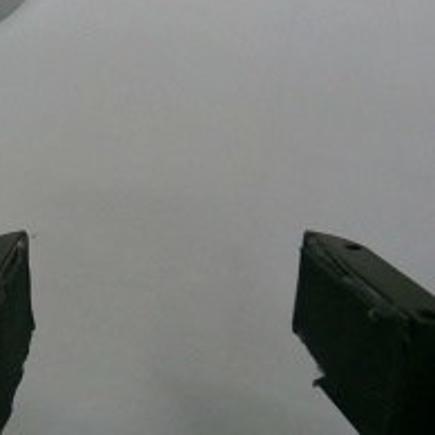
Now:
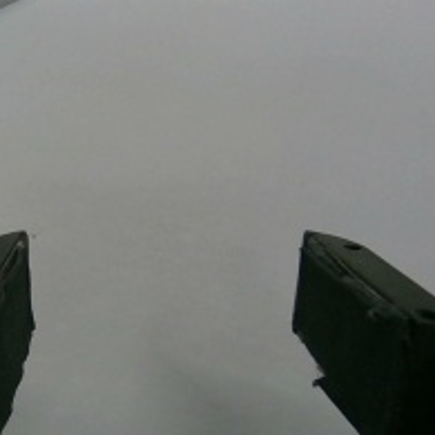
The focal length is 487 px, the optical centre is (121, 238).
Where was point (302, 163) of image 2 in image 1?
[273, 210]
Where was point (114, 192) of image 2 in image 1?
[77, 245]
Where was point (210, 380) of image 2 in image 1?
out of view
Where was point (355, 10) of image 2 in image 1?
[332, 38]
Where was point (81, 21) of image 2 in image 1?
[50, 53]
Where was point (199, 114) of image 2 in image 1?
[168, 156]
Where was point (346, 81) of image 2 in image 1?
[321, 117]
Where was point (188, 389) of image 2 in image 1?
out of view
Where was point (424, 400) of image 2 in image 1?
on the gripper
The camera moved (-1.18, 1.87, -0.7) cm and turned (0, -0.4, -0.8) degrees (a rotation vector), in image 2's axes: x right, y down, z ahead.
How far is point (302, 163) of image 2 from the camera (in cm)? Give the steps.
Same point in image 1: (273, 210)
Lens distortion: small
With the camera's turn undone = (273, 210) rotated by (0, 0.4, 0.8) degrees = (277, 212)
Parallax in y = 212 - 163 = 49 px
Pixels from centre = 212 - 238 = -26 px
Depth = (focal length × move down - pixels from centre × move ahead) / parallax = (487 × 1.87 - (-26) × (-0.7)) / 49 = (910.69 - 18.2) / 49 = 892.49 / 49 = 18.2 cm
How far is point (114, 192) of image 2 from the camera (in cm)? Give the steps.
Same point in image 1: (77, 245)
Lens distortion: small
With the camera's turn undone = (77, 245) rotated by (0, 0.4, 0.8) degrees = (80, 244)
Parallax in y = 244 - 192 = 52 px
Pixels from centre = 244 - 238 = 6 px
Depth = (focal length × move down - pixels from centre × move ahead) / parallax = (487 × 1.87 - 6 × (-0.7)) / 52 = (910.69 - (-4.2)) / 52 = 914.89 / 52 = 17.6 cm
